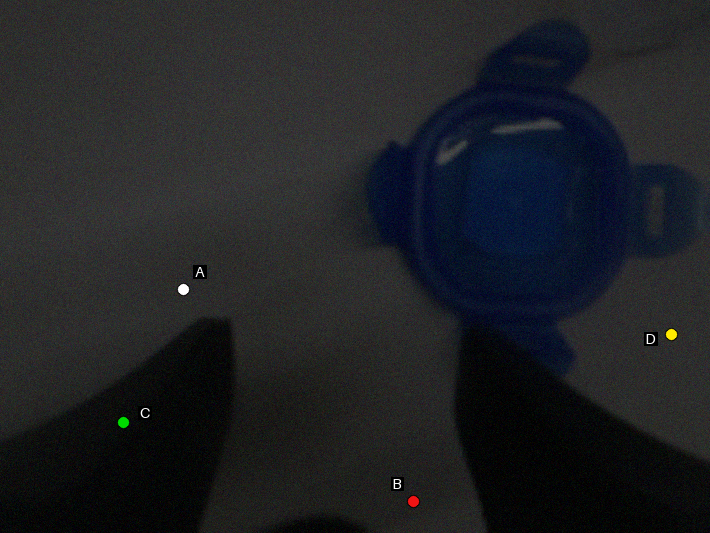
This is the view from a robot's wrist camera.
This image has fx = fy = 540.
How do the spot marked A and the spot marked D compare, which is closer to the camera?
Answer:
spot marked A
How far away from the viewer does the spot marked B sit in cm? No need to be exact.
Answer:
19
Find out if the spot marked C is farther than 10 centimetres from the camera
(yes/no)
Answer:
no
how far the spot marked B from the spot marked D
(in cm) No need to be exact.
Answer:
12
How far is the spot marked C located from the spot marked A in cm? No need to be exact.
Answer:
10
